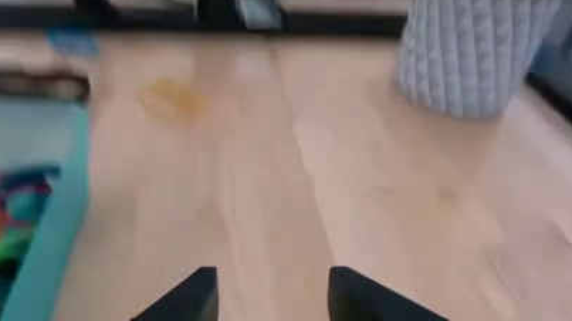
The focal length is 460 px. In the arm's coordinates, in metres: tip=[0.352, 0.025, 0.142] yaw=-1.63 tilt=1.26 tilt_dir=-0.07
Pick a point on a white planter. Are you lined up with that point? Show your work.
White planter: pixel (477, 23)
Going straight down, the gripper lands: below the picture
Offset right in the picture ~ 0.218 m
Offset up in the picture ~ 0.355 m
Picture right, in the arm's axes = (cos(yaw), sin(yaw)) = (cos(-1.63), sin(-1.63)) = (-0.059, -0.998)
Picture up, in the arm's axes = (-sin(yaw), cos(yaw)) = (0.998, -0.059)
Move = offset right * picture right + offset up * picture up = 0.218 * (-0.059, -0.998) + 0.355 * (0.998, -0.059) = (0.341, -0.239) m
Goal = tip + move = (0.352, 0.025) + (0.341, -0.239) = (0.693, -0.214) m
Length of the move = sqrt(0.341**2 + (-0.239)**2) = 0.416 m
Lined up (within 0.02 m)? 0.416 >= 0.02, so no
